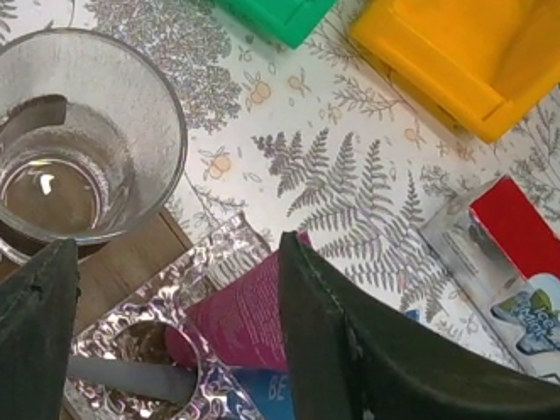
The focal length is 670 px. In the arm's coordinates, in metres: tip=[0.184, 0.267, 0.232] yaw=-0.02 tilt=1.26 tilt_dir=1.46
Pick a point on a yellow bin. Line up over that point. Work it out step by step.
Yellow bin: pixel (477, 24)
Spot straight below the gripper: (102, 325)
Offset right in the picture ~ 0.285 m
Offset up in the picture ~ 0.244 m
Picture right, in the arm's axes = (cos(yaw), sin(yaw)) = (cos(-0.02), sin(-0.02)) = (1.000, -0.020)
Picture up, in the arm's axes = (-sin(yaw), cos(yaw)) = (0.020, 1.000)
Move = offset right * picture right + offset up * picture up = 0.285 * (1.000, -0.020) + 0.244 * (0.020, 1.000) = (0.290, 0.238) m
Goal = tip + move = (0.184, 0.267) + (0.290, 0.238) = (0.474, 0.505) m
Length of the move = sqrt(0.290**2 + 0.238**2) = 0.375 m
Lined up already (within 0.02 m)? 0.375 >= 0.02, so no
